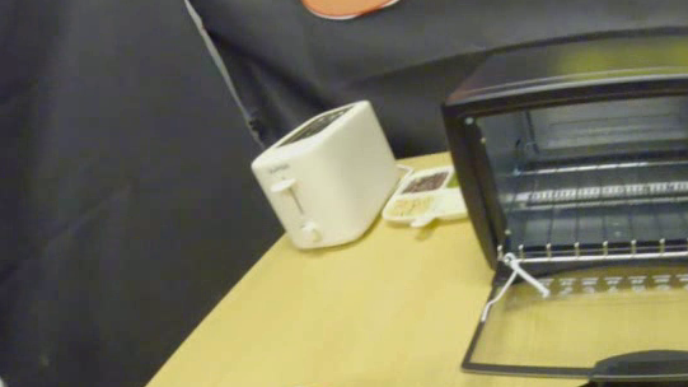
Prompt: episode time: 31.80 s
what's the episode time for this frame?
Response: The episode time is 31.80 s.

Prompt: Which of the point at (x=669, y=77) or the point at (x=205, y=159) is the shorter distance from the camera?
Response: the point at (x=669, y=77)

Prompt: Guess how far the white pop-up toaster located at (x=328, y=173) is from the lens. In inches, please. A rough figure will do. Write numbers in words.
Response: twenty-one inches

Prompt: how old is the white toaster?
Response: can't tell from a photo

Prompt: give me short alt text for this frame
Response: A white toaster, a divided tray and an open black toaster oven on a yellowish tabletop.

Prompt: For the spot located at (x=424, y=196) and the point at (x=426, y=365), whose distance to the camera is larger?
Response: the spot located at (x=424, y=196)

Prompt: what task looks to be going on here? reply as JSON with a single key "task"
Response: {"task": "unclear, possibly something with the open toaster oven"}

